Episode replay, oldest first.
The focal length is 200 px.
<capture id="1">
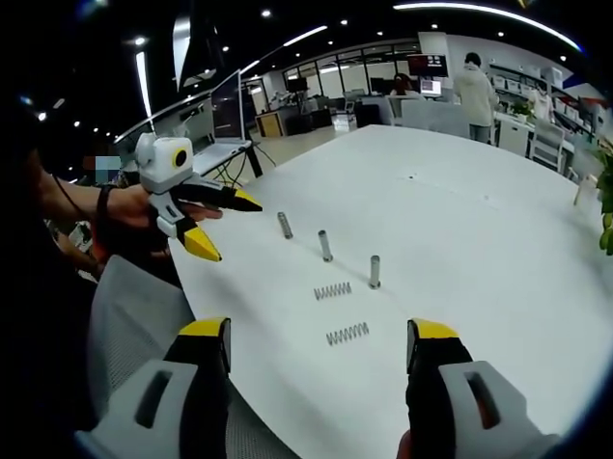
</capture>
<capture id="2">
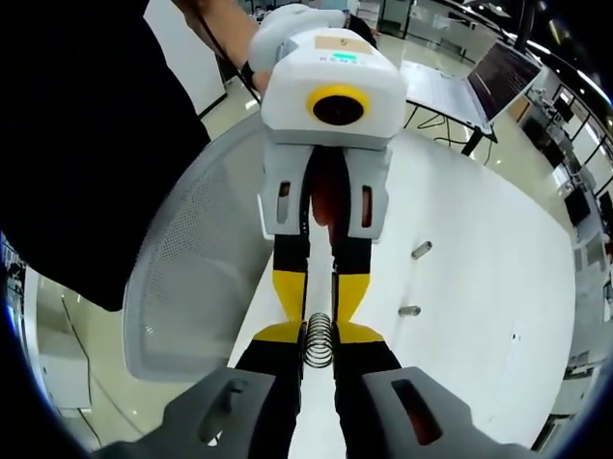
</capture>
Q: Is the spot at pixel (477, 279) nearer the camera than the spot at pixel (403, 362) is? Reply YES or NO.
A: NO.
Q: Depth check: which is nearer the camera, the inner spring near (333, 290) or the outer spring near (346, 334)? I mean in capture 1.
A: the outer spring
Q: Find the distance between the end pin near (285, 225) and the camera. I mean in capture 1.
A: Roughly 0.386m.
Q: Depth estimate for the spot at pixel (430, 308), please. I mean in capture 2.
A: The depth is 0.289m.
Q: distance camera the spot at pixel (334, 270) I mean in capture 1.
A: I'd say 0.316m.
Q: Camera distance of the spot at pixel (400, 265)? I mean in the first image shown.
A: Estimated at 0.289m.
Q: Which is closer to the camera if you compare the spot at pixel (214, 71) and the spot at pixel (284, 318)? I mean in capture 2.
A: The spot at pixel (284, 318) is nearer.
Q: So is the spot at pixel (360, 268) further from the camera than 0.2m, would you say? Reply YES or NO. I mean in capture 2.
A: NO.
